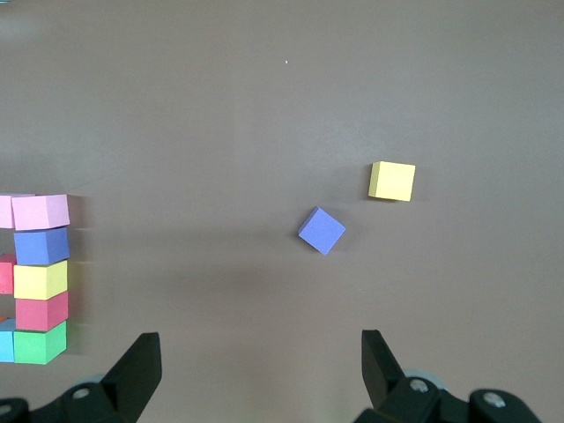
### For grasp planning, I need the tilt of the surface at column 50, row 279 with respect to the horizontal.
86°

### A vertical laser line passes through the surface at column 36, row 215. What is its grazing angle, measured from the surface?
88°

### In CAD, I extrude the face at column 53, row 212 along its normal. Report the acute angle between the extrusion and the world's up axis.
88°

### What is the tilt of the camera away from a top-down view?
6°

